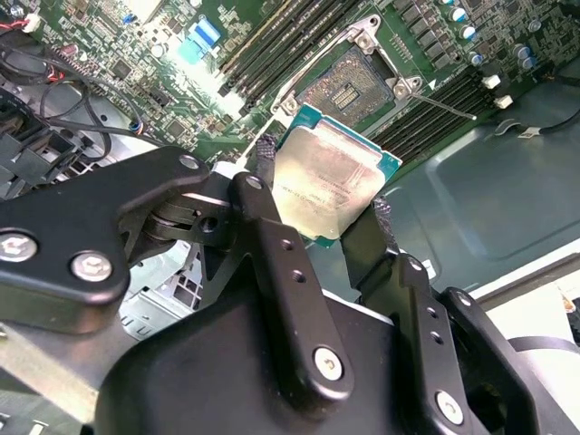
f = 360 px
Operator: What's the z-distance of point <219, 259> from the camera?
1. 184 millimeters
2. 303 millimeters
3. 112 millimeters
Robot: 3.
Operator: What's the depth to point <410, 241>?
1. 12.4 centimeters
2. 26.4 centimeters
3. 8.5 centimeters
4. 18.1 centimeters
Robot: 2.
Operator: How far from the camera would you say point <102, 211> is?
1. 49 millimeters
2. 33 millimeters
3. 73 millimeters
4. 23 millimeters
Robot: 3.
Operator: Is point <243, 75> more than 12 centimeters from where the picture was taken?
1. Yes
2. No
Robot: 1.
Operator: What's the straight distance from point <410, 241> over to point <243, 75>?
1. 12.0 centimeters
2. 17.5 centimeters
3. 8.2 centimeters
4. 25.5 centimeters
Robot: 2.
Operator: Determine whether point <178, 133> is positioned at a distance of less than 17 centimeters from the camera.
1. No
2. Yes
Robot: 1.
